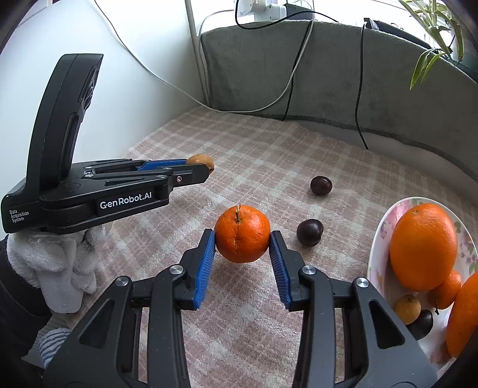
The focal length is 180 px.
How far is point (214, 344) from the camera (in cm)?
9.8
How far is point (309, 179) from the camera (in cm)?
21.1
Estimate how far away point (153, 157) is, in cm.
29.3
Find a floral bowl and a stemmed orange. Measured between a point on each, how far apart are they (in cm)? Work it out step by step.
Floral bowl: pixel (385, 221), depth: about 11.8 cm
Stemmed orange: pixel (242, 237), depth: about 11.2 cm
Offset across the image: about 12.2 cm
Depth offset = 11.8 - 11.2 = 0.6 cm
Total distance = sqrt(offset across the image^2 + depth offset^2) = sqrt(12.2^2 + 0.6^2) = 12.2 cm
